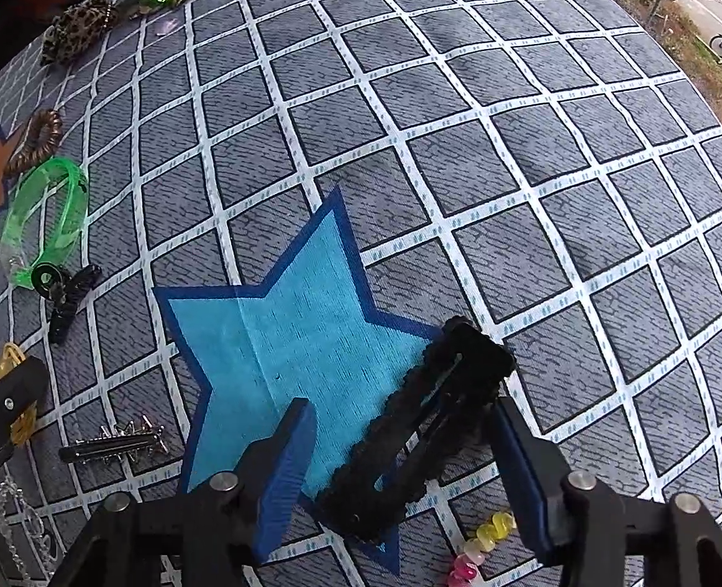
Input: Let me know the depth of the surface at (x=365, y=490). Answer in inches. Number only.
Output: 4.5
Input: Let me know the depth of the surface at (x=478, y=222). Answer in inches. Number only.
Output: 5.4
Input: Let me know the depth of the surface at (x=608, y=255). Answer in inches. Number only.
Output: 5.0
